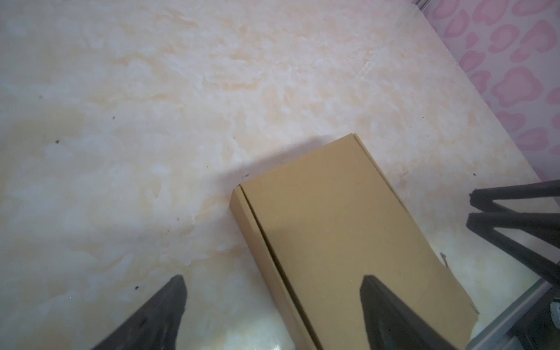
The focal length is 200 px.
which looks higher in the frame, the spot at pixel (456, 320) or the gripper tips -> the gripper tips
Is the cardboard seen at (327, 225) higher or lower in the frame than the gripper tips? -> higher
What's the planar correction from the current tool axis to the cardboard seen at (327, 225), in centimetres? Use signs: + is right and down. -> [+4.6, +2.4]
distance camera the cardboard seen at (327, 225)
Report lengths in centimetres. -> 16.8
